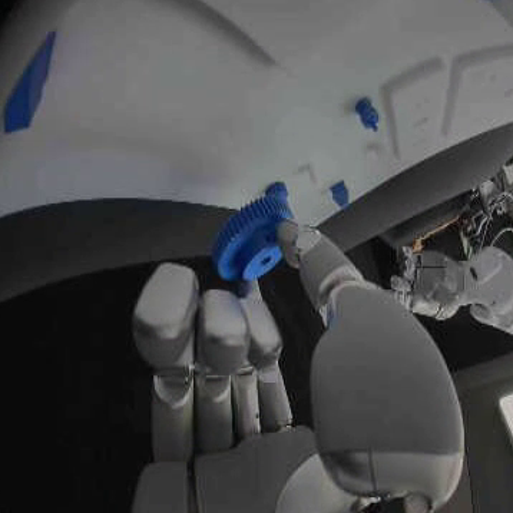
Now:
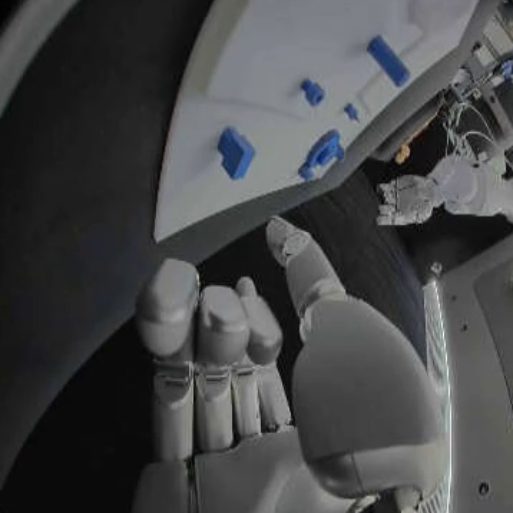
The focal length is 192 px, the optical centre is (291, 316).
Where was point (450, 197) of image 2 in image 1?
[483, 299]
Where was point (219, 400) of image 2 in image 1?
moved
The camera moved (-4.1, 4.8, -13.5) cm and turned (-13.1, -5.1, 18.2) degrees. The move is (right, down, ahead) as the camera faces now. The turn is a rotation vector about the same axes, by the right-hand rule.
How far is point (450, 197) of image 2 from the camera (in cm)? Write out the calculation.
Match in image 1: (483, 299)
Lens distortion: too large to triangulate
Depth by eye ≈ 31.5 cm
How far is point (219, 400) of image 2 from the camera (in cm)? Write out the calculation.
Match in image 1: it moved, so can't triangulate
Depth by eye ≈ 8.1 cm
